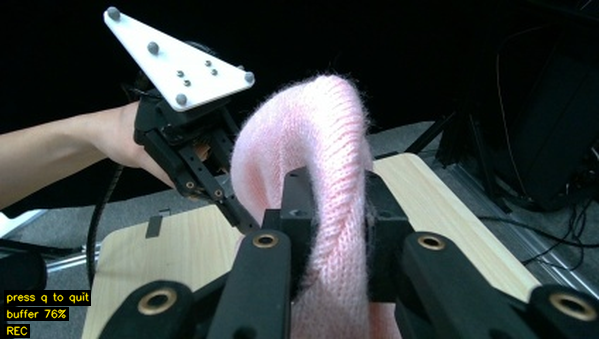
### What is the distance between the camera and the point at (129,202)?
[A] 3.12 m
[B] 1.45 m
[B]

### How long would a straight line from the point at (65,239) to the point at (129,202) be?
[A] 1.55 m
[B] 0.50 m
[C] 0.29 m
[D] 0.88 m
[C]

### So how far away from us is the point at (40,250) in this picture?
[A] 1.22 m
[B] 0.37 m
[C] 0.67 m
[A]

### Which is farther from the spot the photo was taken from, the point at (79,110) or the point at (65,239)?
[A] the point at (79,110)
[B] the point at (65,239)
[B]

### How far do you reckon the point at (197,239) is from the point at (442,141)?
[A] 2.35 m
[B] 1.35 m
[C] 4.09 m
[B]

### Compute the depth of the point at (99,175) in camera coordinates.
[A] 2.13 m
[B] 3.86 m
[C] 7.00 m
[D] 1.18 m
[D]

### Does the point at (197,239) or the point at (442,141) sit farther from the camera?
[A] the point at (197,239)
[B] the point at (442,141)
[B]

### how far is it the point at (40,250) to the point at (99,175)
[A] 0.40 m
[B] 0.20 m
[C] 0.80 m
[A]

